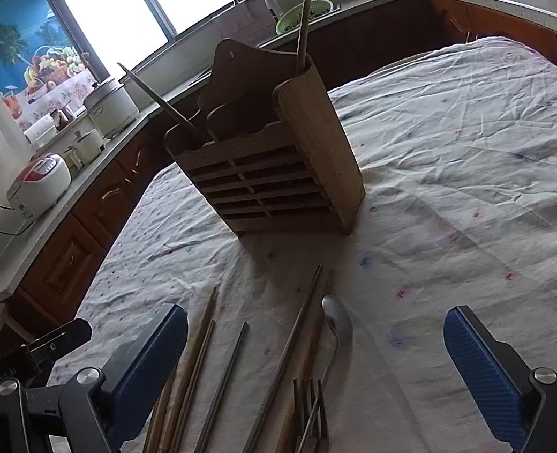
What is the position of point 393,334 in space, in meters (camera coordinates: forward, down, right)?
(0.193, 0.069, 0.072)

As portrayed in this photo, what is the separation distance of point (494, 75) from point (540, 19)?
18.8 centimetres

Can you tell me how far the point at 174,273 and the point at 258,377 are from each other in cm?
20.0

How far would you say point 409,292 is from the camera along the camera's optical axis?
0.208 metres

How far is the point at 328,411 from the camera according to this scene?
0.177 meters

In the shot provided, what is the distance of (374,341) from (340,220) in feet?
0.364

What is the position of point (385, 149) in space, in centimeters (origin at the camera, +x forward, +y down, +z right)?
(33.9, -8.3, 11.5)

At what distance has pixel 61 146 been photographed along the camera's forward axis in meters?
1.588

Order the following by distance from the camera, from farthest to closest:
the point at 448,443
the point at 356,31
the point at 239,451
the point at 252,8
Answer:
1. the point at 252,8
2. the point at 356,31
3. the point at 239,451
4. the point at 448,443

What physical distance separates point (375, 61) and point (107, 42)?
2008 mm

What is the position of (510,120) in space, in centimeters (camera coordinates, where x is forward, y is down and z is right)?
(26.5, -10.8, 23.5)

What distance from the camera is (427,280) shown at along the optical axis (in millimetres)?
207

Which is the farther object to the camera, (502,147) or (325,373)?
(502,147)

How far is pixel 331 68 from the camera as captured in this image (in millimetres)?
1276

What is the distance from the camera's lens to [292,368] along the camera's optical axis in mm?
214

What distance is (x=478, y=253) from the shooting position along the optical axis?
0.197 m

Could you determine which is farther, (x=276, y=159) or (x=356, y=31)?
(x=356, y=31)

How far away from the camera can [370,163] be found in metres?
0.338

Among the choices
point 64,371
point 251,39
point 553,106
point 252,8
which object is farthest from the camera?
point 251,39

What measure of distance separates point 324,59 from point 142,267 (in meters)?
1.177

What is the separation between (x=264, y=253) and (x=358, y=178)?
114mm

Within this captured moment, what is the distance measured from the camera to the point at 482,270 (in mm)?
187

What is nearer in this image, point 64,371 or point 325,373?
point 325,373
